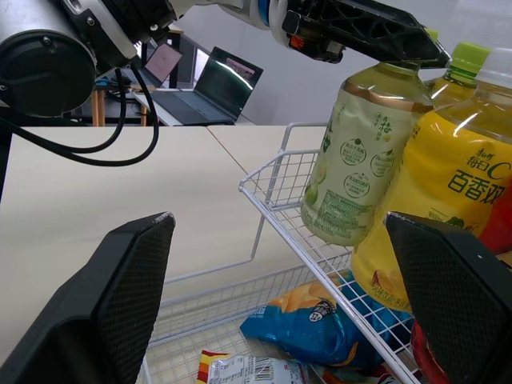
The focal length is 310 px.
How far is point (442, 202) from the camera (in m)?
0.170
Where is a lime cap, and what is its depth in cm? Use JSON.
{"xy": [468, 56], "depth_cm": 18.9}
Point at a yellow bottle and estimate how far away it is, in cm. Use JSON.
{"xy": [454, 172], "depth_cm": 16.3}
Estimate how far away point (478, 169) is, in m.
0.155
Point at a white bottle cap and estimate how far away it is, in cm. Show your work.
Location: (497, 70)
Edge pixels: (494, 49), (494, 84)
Size in pixels = 84 - 49 = 35 px
True size ≈ 1.8 cm
Depth = focal length · true size / size in pixels = 310 · 1.8 / 35 = 15.9 cm
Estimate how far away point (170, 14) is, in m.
0.242
